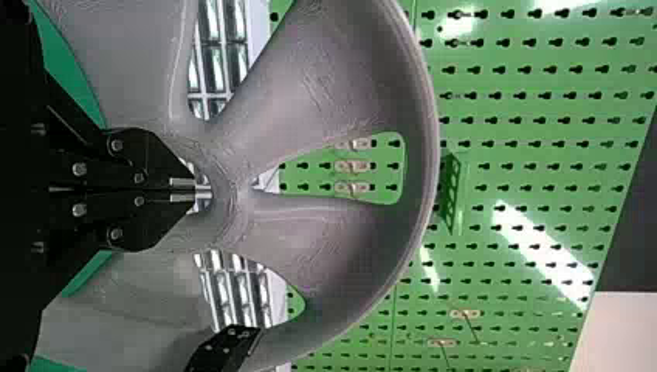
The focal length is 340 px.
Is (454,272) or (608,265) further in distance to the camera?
(608,265)

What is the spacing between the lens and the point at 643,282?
0.896 meters

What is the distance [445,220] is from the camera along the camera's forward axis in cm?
76.2

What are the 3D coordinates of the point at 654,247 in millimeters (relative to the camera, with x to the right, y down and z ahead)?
(844, 152, 857)

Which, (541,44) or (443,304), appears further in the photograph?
(443,304)

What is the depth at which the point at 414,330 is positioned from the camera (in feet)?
2.917

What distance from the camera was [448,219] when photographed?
73.3cm

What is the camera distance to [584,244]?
779mm

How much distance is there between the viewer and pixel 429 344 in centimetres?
90.3

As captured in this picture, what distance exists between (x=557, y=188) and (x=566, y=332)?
422 millimetres

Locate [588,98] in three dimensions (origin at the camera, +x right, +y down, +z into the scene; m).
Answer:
(0.525, -0.181, 0.667)

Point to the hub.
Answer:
[225,186]

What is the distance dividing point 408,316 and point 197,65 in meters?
0.760

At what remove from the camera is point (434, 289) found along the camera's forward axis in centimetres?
84.0

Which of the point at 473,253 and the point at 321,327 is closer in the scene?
the point at 321,327

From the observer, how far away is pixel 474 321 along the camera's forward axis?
0.870 meters

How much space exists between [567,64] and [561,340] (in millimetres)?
704

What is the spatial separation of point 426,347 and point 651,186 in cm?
68.1
